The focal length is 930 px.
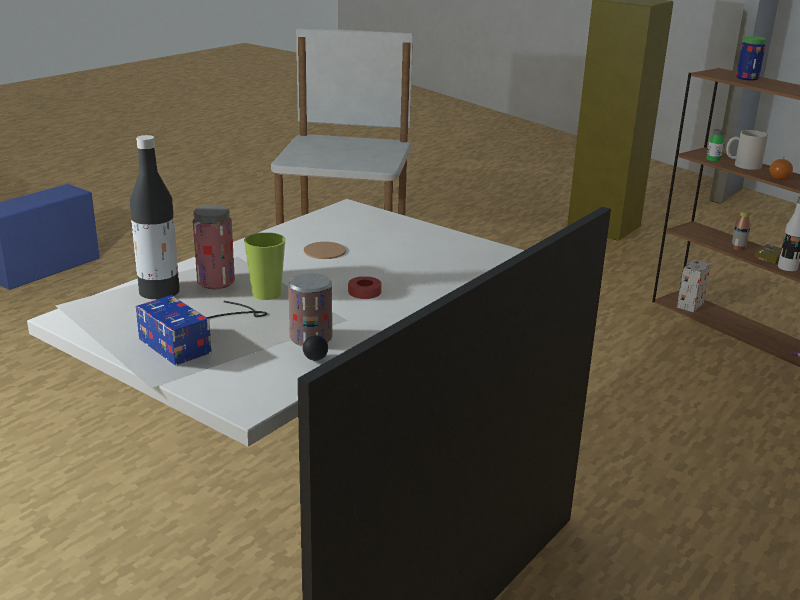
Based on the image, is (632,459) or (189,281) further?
(632,459)

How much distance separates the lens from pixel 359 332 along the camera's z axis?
1652 millimetres

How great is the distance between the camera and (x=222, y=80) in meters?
6.388

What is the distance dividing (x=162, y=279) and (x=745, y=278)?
2.522 meters

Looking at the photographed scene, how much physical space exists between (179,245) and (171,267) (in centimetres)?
200.3

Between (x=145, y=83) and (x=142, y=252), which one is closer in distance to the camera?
(x=142, y=252)

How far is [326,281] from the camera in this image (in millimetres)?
1579

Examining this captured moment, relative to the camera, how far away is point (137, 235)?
1702 millimetres

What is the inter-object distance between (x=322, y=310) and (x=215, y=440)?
3.386ft

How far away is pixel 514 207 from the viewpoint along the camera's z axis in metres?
4.201

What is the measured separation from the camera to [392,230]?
6.920ft

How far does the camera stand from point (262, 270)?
172.8cm

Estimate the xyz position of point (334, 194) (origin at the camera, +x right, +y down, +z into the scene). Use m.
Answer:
(-0.302, -0.487, 4.296)

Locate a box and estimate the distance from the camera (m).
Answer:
(173, 329), 1.502 m

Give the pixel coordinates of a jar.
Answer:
[213,246]

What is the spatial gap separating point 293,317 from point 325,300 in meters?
0.064

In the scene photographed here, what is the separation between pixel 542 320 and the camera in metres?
1.762

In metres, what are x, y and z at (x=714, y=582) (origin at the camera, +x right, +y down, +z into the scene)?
(0.686, 0.616, 2.031)

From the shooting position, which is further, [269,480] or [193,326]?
[269,480]
